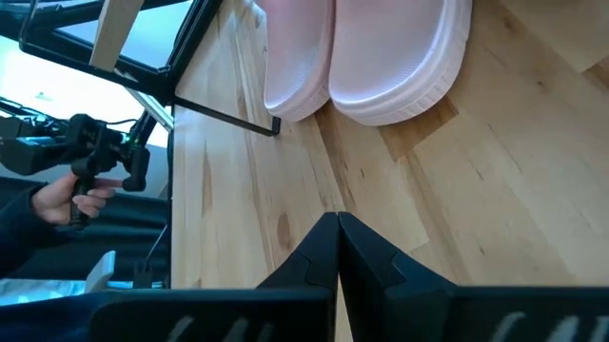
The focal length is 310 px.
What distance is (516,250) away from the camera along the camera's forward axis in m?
0.126

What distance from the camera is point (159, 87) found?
616mm

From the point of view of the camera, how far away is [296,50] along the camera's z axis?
24.0 centimetres

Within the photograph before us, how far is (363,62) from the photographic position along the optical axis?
17.7 centimetres

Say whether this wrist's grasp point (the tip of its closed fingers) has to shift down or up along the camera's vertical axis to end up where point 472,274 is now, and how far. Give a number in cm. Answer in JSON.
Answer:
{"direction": "down", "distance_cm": 2.7}

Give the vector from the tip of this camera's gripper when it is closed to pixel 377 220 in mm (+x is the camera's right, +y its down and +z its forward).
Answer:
(29, 11, 73)

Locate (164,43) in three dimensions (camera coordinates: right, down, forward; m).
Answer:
(-0.316, -0.279, 0.664)

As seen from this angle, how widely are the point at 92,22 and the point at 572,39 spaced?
2.073ft

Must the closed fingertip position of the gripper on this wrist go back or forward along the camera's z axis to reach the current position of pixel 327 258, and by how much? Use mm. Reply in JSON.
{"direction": "back", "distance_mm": 39}

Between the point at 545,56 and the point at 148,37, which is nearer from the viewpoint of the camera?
the point at 545,56

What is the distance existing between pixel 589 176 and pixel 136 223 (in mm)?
2388

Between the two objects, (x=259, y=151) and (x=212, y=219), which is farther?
(x=212, y=219)

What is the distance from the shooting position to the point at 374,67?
0.170 metres

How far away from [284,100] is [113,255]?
1222 mm

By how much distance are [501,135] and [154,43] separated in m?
0.702

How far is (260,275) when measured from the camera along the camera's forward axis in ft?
0.856

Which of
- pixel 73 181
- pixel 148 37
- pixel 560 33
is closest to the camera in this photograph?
pixel 560 33

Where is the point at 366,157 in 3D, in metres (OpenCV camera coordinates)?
(0.037, -0.009, 0.199)

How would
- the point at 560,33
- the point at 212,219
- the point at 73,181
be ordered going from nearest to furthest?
the point at 560,33
the point at 212,219
the point at 73,181

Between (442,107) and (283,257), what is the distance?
0.517 feet

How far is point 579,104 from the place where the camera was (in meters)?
0.121

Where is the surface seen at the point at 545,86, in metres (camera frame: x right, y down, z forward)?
(0.101, -0.036, 0.131)

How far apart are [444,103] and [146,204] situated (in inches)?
97.91

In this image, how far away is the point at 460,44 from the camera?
6.01 inches

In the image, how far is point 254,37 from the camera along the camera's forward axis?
14.91 inches

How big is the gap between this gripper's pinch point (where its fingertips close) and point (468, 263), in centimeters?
7.2

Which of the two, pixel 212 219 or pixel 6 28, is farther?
pixel 6 28
